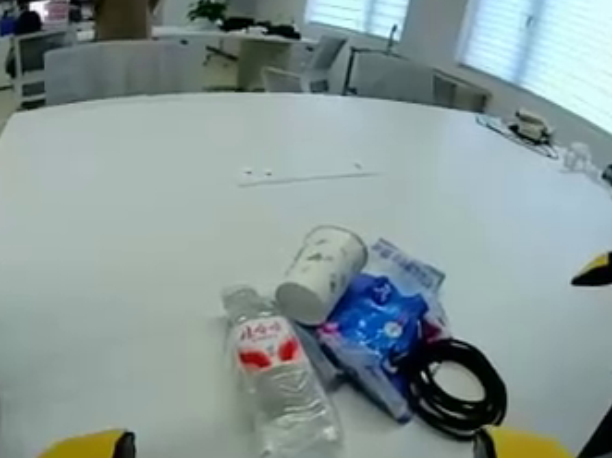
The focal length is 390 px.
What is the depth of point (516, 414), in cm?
31.9
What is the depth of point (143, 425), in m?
0.256
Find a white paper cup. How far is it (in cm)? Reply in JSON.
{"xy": [333, 253], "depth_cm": 34.9}
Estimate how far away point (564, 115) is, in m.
2.057
